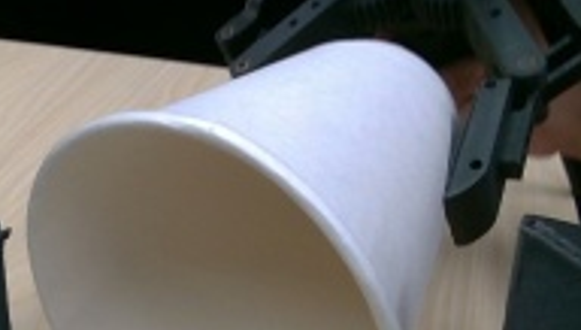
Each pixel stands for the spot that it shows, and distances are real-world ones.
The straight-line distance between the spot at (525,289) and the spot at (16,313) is 238 millimeters.
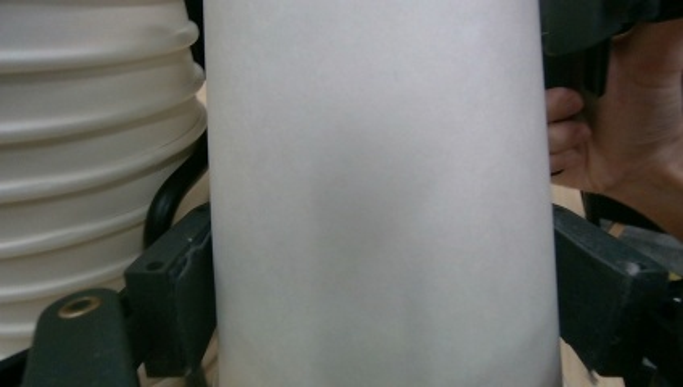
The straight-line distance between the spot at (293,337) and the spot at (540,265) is 45 millimeters.
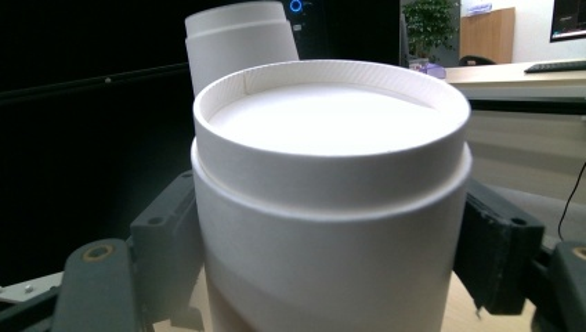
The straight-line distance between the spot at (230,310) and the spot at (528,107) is 1126 millimeters.
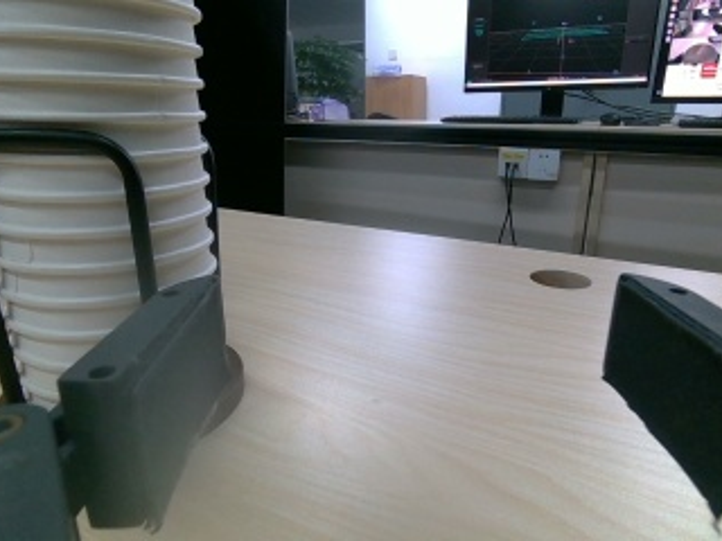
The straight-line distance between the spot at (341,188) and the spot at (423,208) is 320 millimeters.
